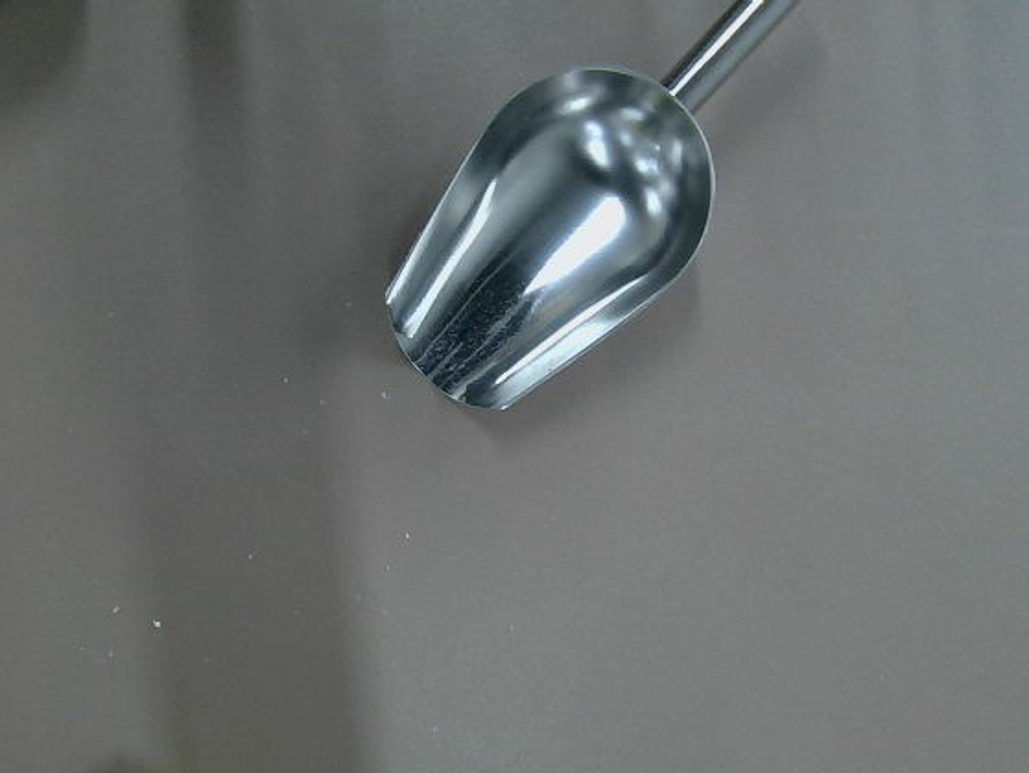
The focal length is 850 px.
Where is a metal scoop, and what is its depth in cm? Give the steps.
Pixel: (555, 229)
Edge pixels: (496, 115), (695, 248)
Span in pixels = √((695 − 496)² + (248 − 115)²) = 239 px
True span ≈ 9.6 cm
Depth = focal length × true span ÷ span in pixels = 850 × 9.6 ÷ 239 = 34.1 cm
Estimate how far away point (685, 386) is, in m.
0.38
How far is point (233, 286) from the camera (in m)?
0.38
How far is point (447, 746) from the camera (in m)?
0.38
